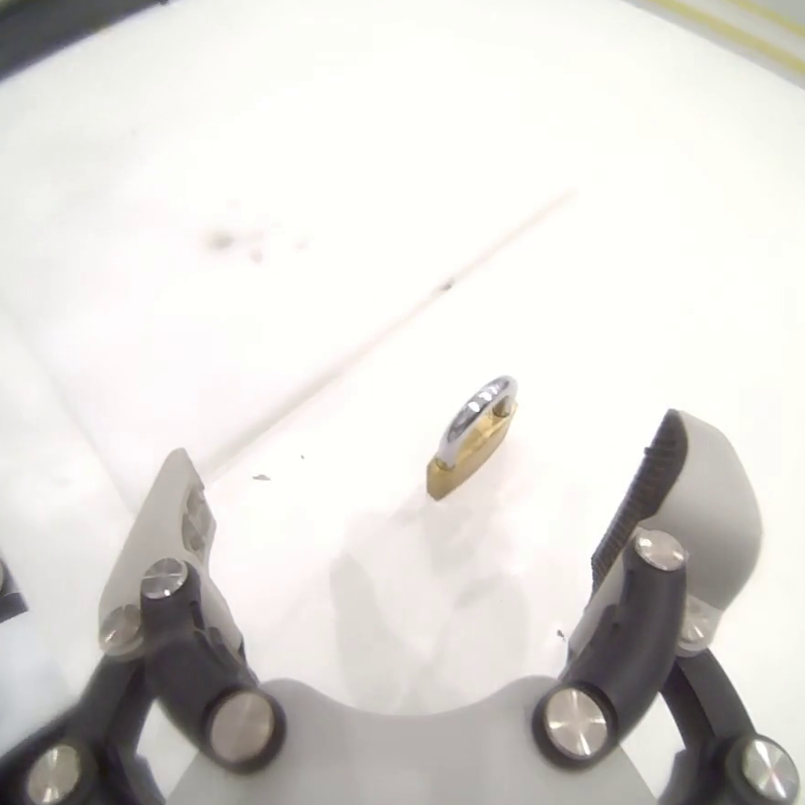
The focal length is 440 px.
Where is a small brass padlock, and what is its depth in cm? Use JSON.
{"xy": [473, 447], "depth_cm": 18.0}
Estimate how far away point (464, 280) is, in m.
0.241
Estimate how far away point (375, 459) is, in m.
0.204
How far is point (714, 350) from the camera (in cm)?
22.3
